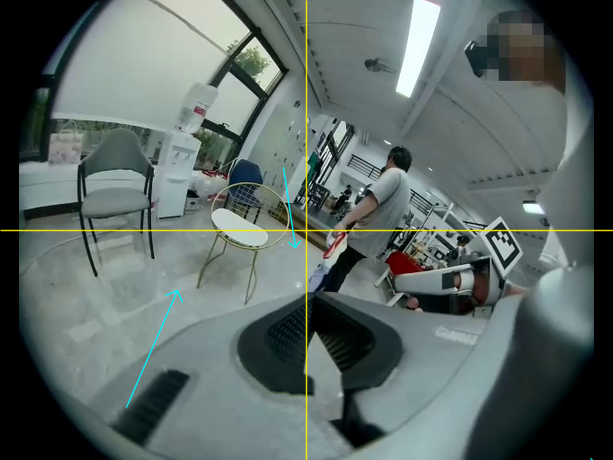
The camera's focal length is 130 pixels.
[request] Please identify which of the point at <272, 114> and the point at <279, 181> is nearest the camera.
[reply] The point at <272, 114>.
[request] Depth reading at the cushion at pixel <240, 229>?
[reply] Approximately 0.85 metres.
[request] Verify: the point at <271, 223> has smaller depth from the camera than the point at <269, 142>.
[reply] Nope.
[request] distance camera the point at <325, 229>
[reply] Approximately 3.07 metres.
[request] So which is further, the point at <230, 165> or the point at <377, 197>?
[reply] The point at <230, 165>.
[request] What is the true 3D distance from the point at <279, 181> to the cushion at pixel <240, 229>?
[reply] Approximately 1.84 metres.
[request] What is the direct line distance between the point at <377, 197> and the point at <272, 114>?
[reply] Approximately 2.13 metres.
